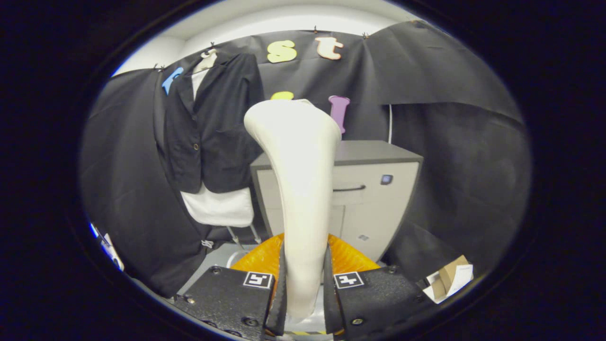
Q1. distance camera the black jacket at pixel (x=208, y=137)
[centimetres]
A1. 42.2 cm

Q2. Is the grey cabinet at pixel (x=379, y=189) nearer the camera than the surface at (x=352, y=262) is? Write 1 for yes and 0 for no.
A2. 0

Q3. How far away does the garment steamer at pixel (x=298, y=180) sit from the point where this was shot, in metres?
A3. 0.117 m

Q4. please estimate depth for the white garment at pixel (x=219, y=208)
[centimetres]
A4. 49.3 cm

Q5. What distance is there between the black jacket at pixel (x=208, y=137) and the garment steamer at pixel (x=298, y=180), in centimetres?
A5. 46.6 cm

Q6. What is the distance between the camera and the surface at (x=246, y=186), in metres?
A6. 0.486 m

